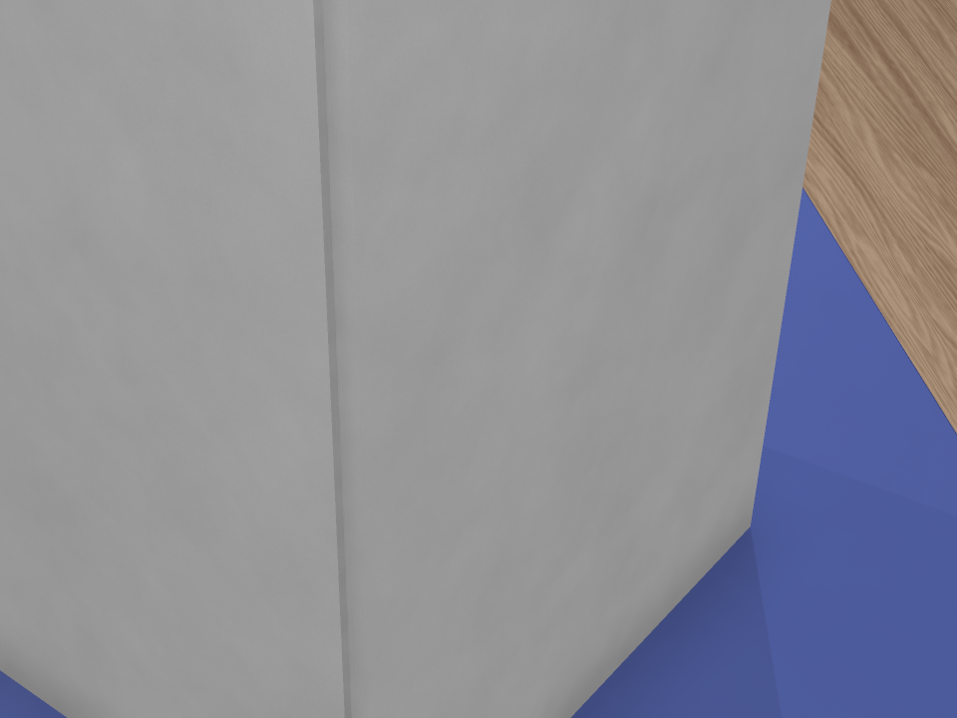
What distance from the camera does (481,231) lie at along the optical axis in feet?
1.95

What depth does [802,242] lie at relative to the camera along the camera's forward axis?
3.640 feet

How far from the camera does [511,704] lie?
77.5 centimetres

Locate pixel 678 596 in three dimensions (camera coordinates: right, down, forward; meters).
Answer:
(0.093, 0.111, 0.886)

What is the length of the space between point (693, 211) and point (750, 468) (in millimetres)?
210

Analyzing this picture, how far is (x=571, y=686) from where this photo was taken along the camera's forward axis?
2.695 ft

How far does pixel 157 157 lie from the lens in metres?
0.57

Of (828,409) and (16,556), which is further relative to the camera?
(828,409)

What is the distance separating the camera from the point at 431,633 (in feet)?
2.25

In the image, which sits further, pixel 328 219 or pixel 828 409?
pixel 828 409

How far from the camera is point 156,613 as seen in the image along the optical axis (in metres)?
0.73

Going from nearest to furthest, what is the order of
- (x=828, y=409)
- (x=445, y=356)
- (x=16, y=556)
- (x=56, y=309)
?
(x=445, y=356) < (x=56, y=309) < (x=16, y=556) < (x=828, y=409)

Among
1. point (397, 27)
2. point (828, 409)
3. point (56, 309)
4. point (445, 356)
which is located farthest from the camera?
point (828, 409)

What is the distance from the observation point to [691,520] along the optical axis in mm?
857

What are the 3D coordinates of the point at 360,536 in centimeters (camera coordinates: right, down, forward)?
(-3.8, 5.7, 61.4)

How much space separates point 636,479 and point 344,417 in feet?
0.75

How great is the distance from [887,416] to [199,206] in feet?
1.72

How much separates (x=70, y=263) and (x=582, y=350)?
185mm

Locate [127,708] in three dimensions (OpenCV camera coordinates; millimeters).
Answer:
(-146, 145, 787)

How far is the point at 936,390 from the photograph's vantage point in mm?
2353

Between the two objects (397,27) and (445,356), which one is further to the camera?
(445,356)

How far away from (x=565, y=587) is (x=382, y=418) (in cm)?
20.4
